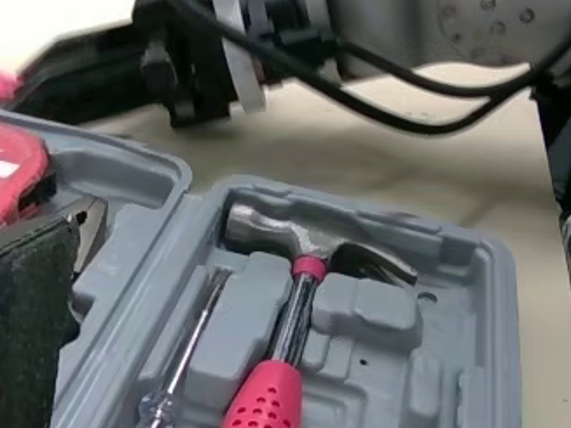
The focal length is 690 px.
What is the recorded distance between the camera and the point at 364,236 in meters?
0.265

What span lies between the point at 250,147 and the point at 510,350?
0.176 m

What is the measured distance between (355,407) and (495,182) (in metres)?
0.178

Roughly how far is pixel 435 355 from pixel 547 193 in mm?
158

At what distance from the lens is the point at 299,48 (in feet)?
0.996

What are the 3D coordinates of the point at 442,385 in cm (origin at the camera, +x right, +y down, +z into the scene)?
(5.1, 5.5, 21.5)

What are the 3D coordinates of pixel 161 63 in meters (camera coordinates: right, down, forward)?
(-0.053, -0.063, 0.300)

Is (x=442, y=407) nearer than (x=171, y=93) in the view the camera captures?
Yes

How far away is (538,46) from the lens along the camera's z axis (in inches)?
11.80

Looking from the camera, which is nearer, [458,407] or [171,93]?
[458,407]

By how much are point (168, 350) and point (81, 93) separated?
0.155 m

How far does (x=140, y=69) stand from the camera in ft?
1.008

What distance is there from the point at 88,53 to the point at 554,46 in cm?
20.5

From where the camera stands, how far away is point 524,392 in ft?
0.774

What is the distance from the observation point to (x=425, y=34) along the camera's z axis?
302 mm

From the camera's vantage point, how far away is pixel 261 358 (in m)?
0.217

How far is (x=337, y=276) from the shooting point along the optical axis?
243 millimetres

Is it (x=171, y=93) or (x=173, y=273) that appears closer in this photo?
(x=173, y=273)

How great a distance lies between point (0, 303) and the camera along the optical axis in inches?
2.81

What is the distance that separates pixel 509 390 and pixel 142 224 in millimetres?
140

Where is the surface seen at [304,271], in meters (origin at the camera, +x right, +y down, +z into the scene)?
(0.007, 0.021, 0.245)
